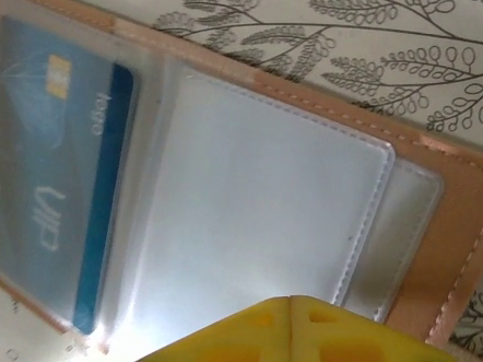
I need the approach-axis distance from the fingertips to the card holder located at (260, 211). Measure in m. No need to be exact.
0.02 m

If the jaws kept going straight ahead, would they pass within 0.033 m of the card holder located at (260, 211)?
yes

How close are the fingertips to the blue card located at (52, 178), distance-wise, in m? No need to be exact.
0.09 m

